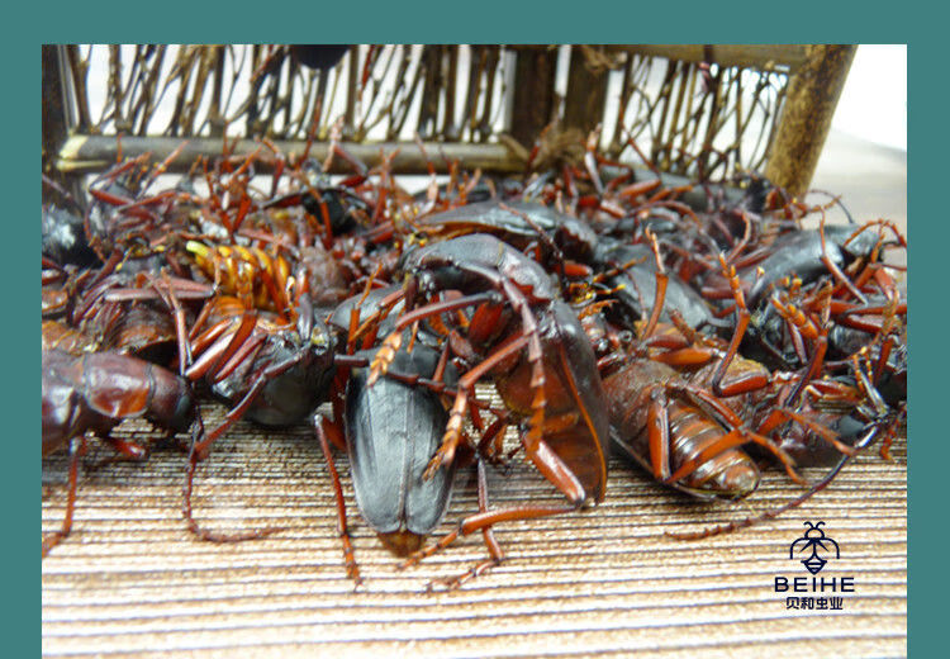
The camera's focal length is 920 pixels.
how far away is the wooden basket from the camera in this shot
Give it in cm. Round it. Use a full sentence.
The distance from the camera to the wooden basket comes out to 21cm.
